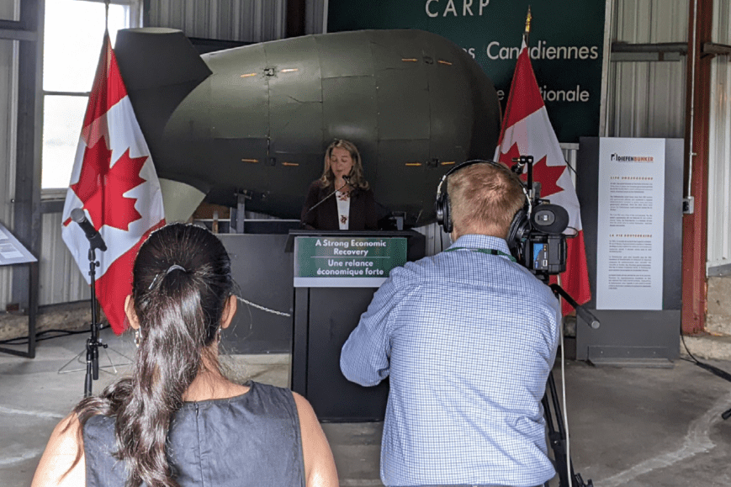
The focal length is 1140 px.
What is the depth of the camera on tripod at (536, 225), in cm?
373.0
